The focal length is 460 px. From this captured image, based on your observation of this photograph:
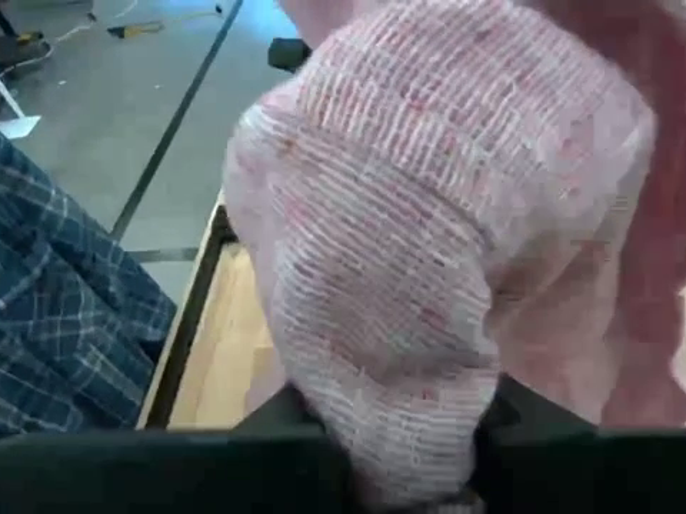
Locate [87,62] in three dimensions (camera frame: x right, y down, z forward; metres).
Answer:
(-2.086, -1.595, 3.768)

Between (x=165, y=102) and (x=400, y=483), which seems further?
(x=165, y=102)

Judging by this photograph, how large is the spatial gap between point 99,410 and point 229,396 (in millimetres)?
155

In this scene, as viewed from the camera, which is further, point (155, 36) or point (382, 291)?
point (155, 36)

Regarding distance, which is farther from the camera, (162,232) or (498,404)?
(162,232)

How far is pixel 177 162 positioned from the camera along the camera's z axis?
2.590 metres

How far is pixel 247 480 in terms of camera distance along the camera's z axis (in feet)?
0.115

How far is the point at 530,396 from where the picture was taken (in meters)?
0.067

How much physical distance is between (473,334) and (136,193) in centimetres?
263.3

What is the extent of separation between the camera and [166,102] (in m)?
3.103

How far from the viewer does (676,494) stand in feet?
0.119

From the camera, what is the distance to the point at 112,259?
0.601 m

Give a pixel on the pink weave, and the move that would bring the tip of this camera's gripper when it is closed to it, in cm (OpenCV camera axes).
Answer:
[413, 271], offset (-0.1, -1.8, -4.8)

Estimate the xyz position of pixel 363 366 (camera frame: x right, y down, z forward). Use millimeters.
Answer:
(3, 15, 65)

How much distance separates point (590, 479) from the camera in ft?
0.132

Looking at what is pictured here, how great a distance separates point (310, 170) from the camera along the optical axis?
6.3 cm

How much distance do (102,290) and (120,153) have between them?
2.473 m

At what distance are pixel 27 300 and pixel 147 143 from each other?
8.410 feet
